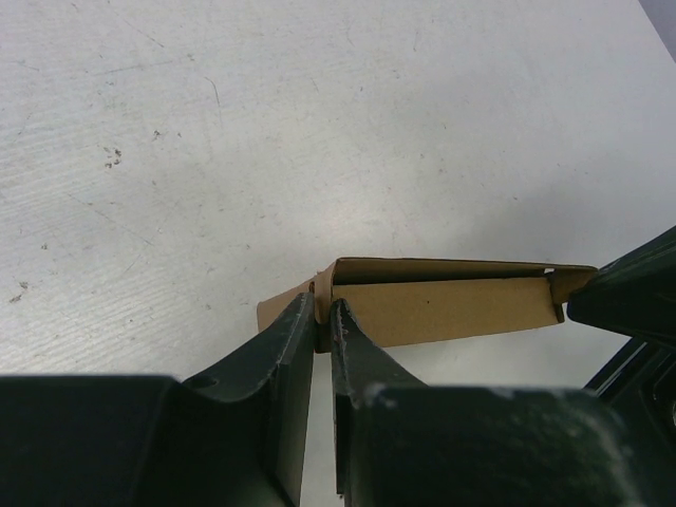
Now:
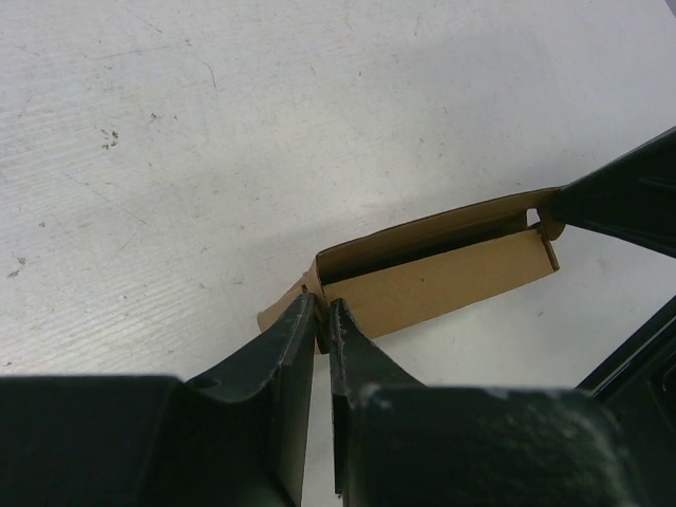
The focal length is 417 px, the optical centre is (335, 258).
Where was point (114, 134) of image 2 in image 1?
[117, 152]
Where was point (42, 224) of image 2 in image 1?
[44, 246]
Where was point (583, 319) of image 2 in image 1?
[578, 332]
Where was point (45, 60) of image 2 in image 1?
[45, 76]
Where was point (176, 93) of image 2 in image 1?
[180, 109]
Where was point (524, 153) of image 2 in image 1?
[520, 168]
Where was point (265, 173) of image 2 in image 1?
[270, 191]
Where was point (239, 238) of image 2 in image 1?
[245, 257]
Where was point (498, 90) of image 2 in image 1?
[494, 105]
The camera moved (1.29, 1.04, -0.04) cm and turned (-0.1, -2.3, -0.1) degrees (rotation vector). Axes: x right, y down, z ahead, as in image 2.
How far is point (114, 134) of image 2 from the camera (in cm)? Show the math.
Same point in image 1: (117, 152)
Lens distortion: small
Corrected for the turn = (117, 152) rotated by (0.1, 2.3, 0.1) degrees = (138, 153)
Disparity in x = 138 - 114 = 24 px
Pixels from centre = 138 - 335 = -197 px
Depth = (focal length * move right - pixels from centre * move ahead) / disparity = (417 * 1.29 - (-197) * (-0.04)) / 24 = (537.93 - 7.88) / 24 = 530.05 / 24 = 22.1 cm
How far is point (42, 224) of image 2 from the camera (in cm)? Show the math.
Same point in image 1: (44, 246)
Lens distortion: small
Corrected for the turn = (44, 246) rotated by (0.1, 2.3, 0.1) degrees = (68, 245)
Disparity in x = 68 - 42 = 26 px
Pixels from centre = 68 - 335 = -267 px
Depth = (focal length * move right - pixels from centre * move ahead) / disparity = (417 * 1.29 - (-267) * (-0.04)) / 26 = (537.93 - 10.68) / 26 = 527.25 / 26 = 20.3 cm
